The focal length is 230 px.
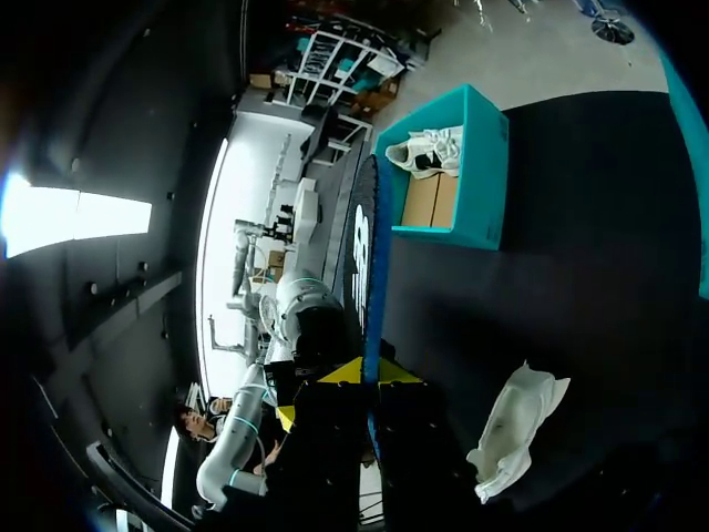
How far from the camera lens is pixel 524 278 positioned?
1.100 feet

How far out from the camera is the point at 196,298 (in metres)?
3.720

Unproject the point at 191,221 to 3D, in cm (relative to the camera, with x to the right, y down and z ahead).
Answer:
(-351.0, -100.2, 343.0)

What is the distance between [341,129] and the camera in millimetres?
3290

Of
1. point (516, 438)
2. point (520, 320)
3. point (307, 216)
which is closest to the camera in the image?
point (516, 438)

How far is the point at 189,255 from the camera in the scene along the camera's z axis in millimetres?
3574

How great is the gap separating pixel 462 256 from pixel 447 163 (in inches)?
8.28

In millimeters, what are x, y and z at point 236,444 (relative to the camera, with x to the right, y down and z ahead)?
(-336, 426, 383)

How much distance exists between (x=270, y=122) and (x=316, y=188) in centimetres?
308.7

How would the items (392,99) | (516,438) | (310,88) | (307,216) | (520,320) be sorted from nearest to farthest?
(516,438), (520,320), (307,216), (392,99), (310,88)

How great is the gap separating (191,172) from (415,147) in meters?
4.778

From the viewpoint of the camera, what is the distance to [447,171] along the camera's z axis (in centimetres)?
49.8

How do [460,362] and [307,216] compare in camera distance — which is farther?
[307,216]

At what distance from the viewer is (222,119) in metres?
3.147

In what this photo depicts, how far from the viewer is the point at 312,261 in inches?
69.38

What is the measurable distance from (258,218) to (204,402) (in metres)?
4.478

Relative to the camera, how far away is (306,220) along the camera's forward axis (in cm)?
179.3

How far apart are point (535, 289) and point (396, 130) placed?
1.704ft

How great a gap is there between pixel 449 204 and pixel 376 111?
11.316 ft

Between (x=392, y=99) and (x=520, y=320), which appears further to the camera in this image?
(x=392, y=99)

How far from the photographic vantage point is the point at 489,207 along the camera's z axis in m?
0.356

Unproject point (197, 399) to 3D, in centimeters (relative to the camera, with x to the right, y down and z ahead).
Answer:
(-384.0, 278.9, 347.1)
